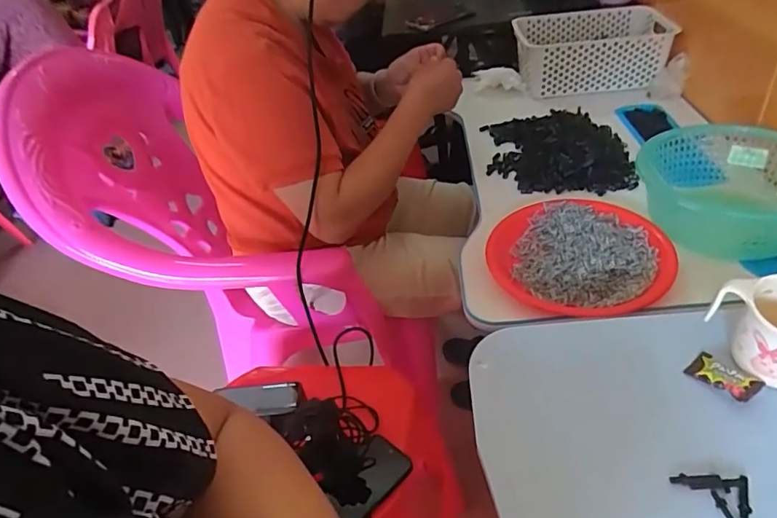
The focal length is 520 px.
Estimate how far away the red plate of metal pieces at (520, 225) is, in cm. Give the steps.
Opposite edges: (485, 257), (677, 257)
Actual size ≈ 24.8 cm
Size in the image = 677 − 485 = 192 px
Depth = focal length × actual size ÷ size in the image = 520 × 24.8 ÷ 192 = 67.2 cm
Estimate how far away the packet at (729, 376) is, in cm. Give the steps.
Opposite edges: (692, 361), (756, 393)
Actual size ≈ 6.1 cm
Size in the image = √((756 − 692)² + (393 − 361)²) = 72 px
Depth = focal length × actual size ÷ size in the image = 520 × 6.1 ÷ 72 = 44.1 cm
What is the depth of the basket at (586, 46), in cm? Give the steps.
Opposite edges: (517, 47), (680, 31)
Actual size ≈ 34.3 cm
Size in the image = √((680 − 517)² + (47 − 31)²) = 164 px
Depth = focal length × actual size ÷ size in the image = 520 × 34.3 ÷ 164 = 108.8 cm
